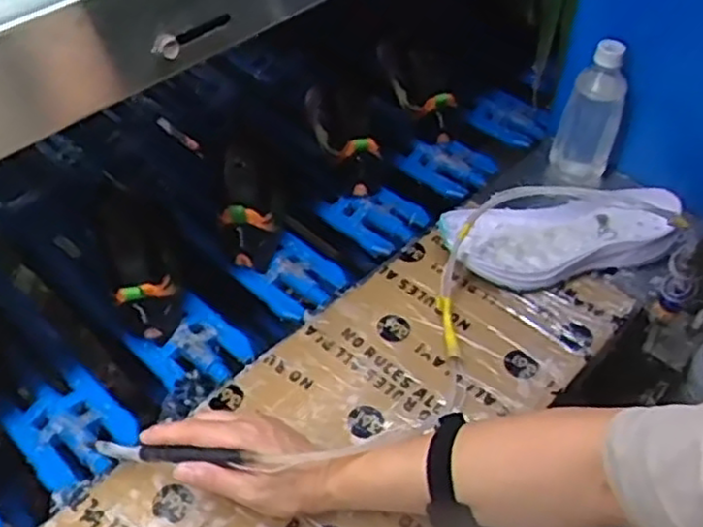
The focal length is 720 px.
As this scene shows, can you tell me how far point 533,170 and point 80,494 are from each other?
2.139ft

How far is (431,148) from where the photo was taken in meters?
1.01

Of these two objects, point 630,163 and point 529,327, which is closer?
point 529,327

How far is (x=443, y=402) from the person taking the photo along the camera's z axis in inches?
27.86

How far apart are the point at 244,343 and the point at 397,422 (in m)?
0.21

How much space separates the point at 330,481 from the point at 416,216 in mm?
432

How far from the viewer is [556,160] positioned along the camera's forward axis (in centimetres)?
92.2

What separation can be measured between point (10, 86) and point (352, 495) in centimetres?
66.2

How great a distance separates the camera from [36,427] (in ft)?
2.41

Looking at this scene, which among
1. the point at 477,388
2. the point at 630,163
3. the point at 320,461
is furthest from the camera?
the point at 630,163

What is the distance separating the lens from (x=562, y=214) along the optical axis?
2.701 ft

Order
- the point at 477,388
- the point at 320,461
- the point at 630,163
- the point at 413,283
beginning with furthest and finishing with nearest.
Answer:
1. the point at 630,163
2. the point at 413,283
3. the point at 477,388
4. the point at 320,461

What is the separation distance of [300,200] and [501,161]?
29.5 cm

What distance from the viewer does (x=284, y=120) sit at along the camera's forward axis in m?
1.20

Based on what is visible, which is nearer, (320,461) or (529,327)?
(320,461)

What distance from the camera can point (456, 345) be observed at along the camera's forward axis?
0.74 meters

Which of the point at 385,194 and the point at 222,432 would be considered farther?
the point at 385,194

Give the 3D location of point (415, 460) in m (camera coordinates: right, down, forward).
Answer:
(0.051, 0.157, 0.574)

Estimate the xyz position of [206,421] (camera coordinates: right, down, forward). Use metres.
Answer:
(-0.120, 0.131, 0.603)

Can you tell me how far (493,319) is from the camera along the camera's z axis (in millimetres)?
772

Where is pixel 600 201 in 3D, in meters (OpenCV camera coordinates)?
(0.288, -0.072, 0.826)

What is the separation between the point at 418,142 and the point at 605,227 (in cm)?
31.0

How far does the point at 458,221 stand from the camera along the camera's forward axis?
2.639 feet
